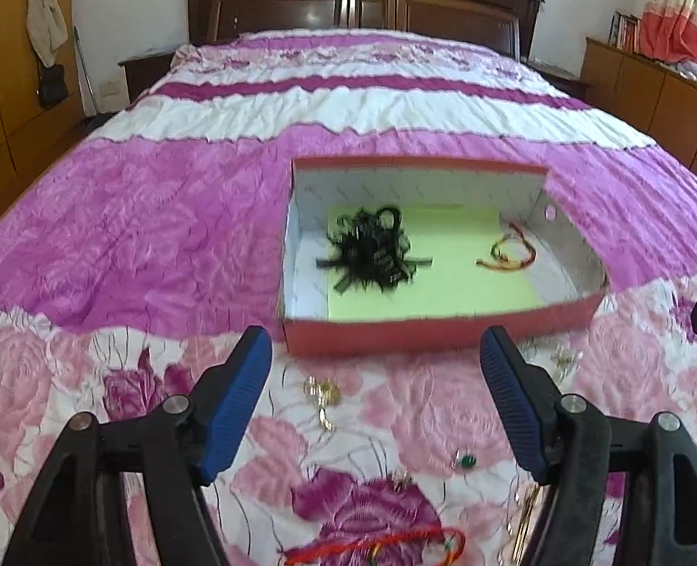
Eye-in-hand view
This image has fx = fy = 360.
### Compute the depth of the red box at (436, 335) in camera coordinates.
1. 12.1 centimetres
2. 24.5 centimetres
2

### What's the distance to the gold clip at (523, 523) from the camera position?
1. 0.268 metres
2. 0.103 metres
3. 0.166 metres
3

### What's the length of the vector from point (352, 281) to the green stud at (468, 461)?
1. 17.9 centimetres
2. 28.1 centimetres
1

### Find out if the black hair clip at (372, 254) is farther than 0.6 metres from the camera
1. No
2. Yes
1

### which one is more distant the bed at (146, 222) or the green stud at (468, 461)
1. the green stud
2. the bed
2

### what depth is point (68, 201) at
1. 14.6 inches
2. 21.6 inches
1

